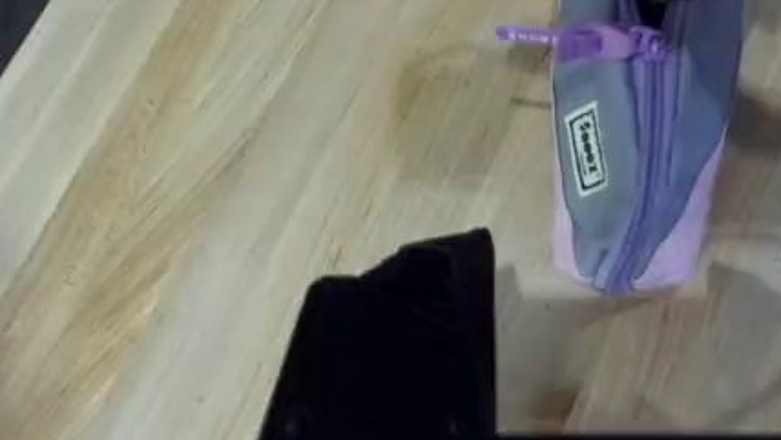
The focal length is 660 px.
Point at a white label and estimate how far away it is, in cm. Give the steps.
Position in the image: (583, 126)
Opposite edges: (579, 108), (595, 191)
Size in pixels = √((595 - 579)² + (191 - 108)²) = 85 px
True size ≈ 3.7 cm
Depth = focal length × true size / size in pixels = 660 × 3.7 / 85 = 28.7 cm
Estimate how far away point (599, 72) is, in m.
0.280
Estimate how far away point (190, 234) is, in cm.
37.6
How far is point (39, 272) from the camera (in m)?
0.382
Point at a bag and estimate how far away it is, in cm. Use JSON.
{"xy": [645, 81], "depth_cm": 26.6}
